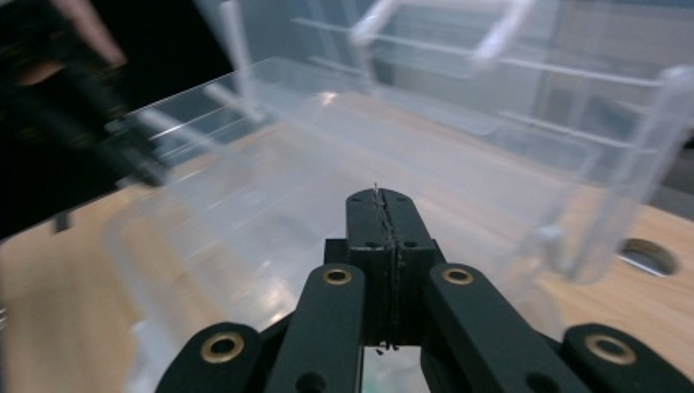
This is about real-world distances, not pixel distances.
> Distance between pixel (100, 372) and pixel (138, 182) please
7.9 inches.
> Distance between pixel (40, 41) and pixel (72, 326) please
11.2 inches.
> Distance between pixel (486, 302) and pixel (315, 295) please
1.3 inches.
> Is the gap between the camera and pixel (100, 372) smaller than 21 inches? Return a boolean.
True
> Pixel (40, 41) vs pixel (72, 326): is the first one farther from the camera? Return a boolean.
False
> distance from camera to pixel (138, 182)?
8.7 inches.
